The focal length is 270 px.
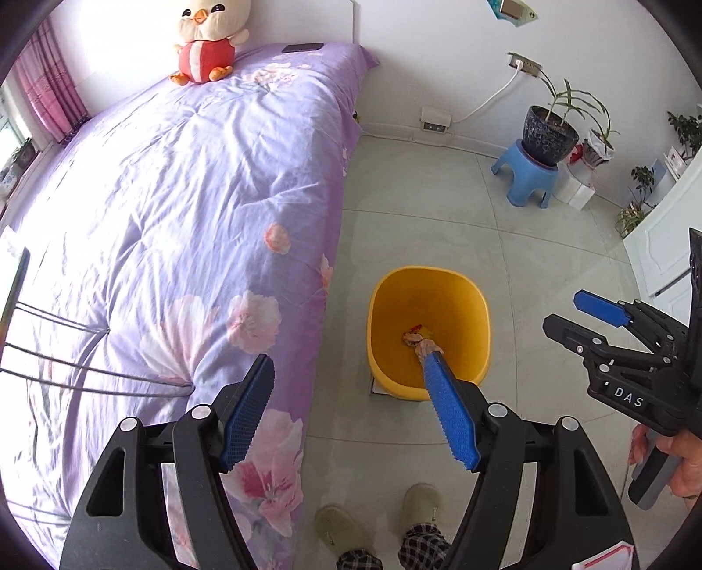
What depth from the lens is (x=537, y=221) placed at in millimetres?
993

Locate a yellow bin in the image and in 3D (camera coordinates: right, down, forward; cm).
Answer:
(457, 303), at (21.3, 3.0, 50.3)

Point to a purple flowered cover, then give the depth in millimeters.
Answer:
(175, 219), 382 millimeters

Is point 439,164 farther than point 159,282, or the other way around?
point 439,164

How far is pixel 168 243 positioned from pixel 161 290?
8.9 cm

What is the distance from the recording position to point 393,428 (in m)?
0.673

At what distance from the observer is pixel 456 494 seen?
0.572 metres

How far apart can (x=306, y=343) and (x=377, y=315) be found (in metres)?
0.269

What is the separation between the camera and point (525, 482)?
1.842 feet

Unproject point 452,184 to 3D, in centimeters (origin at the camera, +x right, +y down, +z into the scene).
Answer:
(45.3, -45.4, 106.2)

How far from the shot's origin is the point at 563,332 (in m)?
0.139

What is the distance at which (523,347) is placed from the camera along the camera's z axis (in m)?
0.760

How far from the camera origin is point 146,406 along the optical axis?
254 millimetres

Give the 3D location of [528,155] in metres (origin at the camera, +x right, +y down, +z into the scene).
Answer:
(0.762, -0.564, 0.862)

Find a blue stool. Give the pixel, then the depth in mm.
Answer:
(524, 173), 903 mm

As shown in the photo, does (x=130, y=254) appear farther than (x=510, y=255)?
No

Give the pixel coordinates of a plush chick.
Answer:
(207, 39)

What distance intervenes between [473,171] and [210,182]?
3.803 feet

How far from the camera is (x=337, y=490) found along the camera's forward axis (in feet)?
1.949

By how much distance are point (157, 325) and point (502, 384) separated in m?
0.891

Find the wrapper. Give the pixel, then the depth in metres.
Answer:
(414, 336), 0.606 metres

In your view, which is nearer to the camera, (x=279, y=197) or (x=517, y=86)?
(x=279, y=197)

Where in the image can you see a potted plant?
(550, 131)
